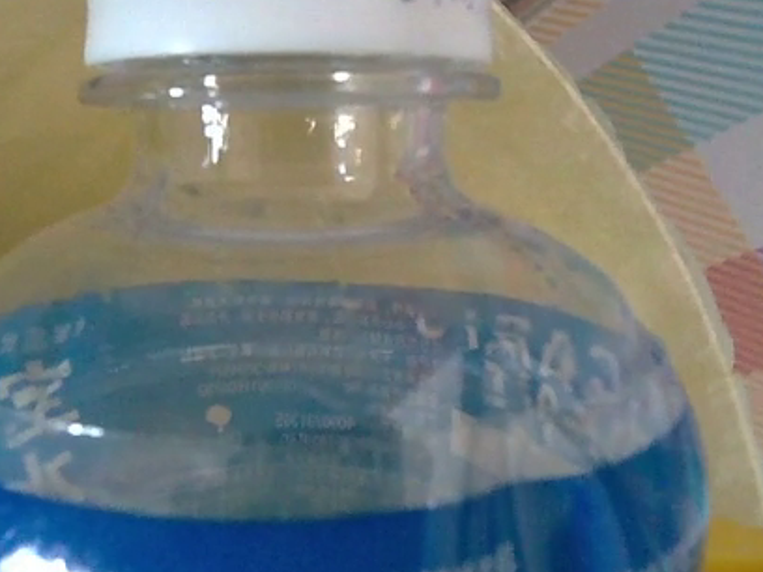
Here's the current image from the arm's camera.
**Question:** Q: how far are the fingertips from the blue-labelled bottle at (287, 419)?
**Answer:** roughly 42 millimeters

